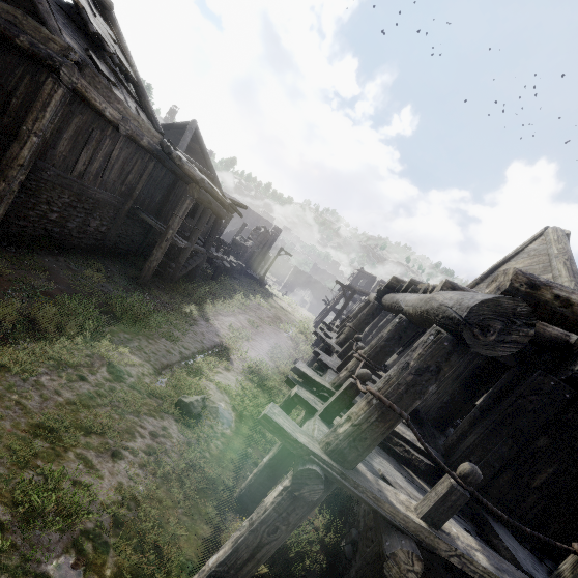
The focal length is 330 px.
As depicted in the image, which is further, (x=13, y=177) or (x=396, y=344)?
(x=13, y=177)

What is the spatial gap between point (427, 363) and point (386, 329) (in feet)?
8.17

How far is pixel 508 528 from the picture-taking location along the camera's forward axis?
15.8ft

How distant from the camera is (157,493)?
190 inches

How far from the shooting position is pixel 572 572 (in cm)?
300

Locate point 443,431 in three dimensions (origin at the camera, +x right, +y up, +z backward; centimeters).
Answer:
(331, -307, -711)

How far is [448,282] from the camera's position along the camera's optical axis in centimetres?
563

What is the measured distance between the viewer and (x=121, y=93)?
11106mm

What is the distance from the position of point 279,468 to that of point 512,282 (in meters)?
4.77

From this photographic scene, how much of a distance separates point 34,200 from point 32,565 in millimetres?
9524

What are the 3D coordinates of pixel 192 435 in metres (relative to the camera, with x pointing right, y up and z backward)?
(-1.98, -3.01, -6.58)

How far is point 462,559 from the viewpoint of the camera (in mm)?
3006

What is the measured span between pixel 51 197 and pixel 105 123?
2837 mm

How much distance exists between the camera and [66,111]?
355 inches

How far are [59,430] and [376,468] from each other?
4.57 meters

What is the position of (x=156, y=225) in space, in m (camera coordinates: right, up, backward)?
(-5.40, 2.56, -13.43)

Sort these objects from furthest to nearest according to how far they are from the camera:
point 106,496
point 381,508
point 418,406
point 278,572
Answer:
point 418,406, point 278,572, point 106,496, point 381,508

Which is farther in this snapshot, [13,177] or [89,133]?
[89,133]

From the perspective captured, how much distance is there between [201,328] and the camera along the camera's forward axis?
492 inches

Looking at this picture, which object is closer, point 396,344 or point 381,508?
point 381,508

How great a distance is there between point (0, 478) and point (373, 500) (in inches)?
169

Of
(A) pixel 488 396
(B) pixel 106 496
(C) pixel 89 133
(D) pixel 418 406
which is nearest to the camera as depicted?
(B) pixel 106 496

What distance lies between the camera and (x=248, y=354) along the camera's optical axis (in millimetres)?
12238
